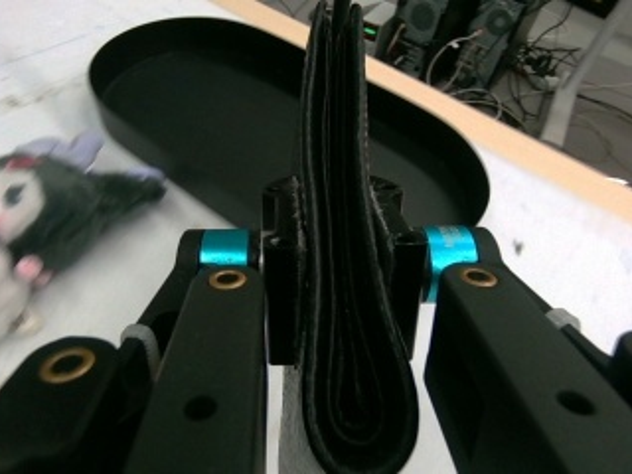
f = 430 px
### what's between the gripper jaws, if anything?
a folded black wallet-like item

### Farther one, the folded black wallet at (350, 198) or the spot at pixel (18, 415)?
folded black wallet at (350, 198)

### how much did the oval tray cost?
can't tell from the photo

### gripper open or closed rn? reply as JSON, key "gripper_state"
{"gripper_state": "closed"}

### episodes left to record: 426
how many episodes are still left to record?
There are 426 episodes left to record.

